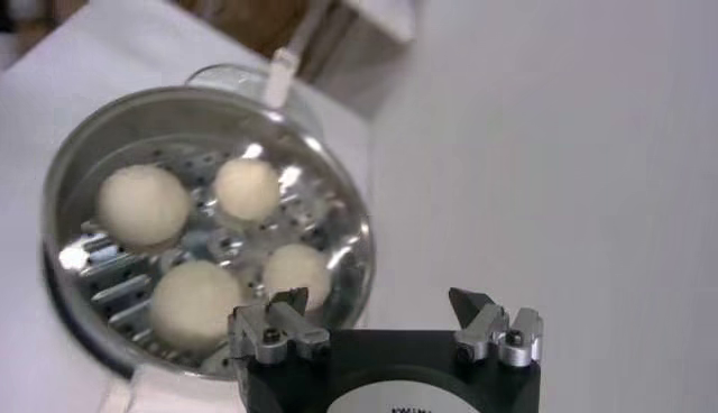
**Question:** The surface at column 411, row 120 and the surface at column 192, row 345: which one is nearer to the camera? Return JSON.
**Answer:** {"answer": "surface at column 192, row 345"}

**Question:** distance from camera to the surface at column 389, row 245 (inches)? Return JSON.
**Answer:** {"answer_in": 25.7}

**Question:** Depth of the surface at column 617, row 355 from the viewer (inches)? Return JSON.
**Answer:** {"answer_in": 11.4}

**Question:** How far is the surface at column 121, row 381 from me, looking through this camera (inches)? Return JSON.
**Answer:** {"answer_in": 10.8}

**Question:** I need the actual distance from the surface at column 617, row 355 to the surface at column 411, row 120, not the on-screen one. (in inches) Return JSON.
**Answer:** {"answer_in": 22.3}

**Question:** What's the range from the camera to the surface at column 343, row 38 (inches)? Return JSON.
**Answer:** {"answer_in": 51.7}

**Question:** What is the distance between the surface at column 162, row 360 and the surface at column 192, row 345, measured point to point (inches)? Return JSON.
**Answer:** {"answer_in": 2.8}

